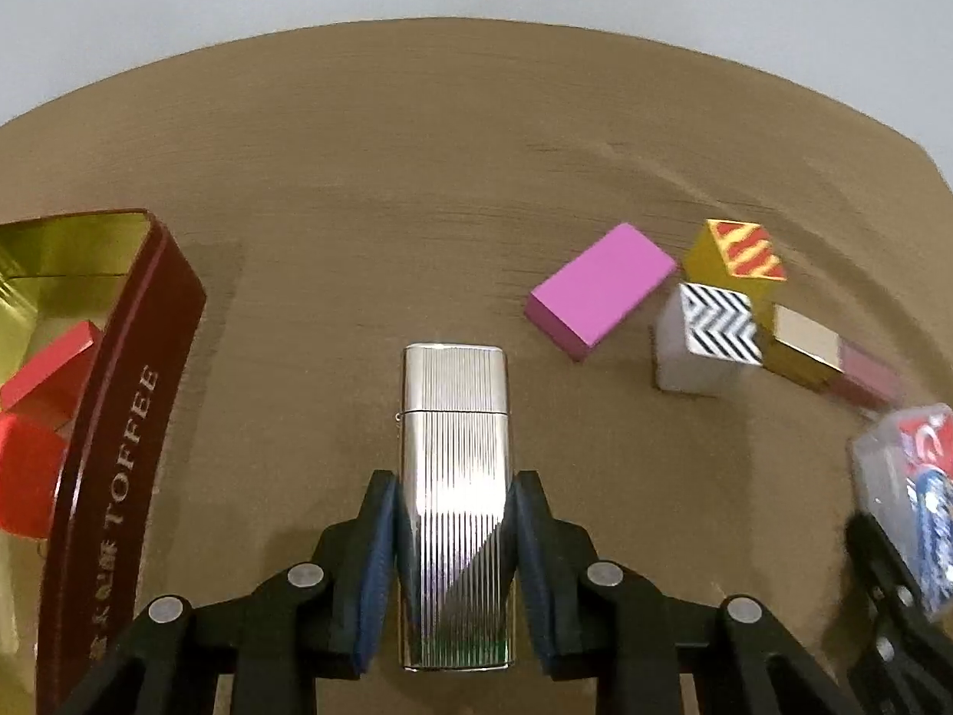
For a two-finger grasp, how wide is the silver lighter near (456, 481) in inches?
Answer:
1.0
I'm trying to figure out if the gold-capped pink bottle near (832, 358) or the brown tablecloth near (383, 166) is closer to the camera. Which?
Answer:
gold-capped pink bottle
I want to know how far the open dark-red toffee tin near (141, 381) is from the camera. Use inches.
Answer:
5.7
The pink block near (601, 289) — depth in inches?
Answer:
6.8
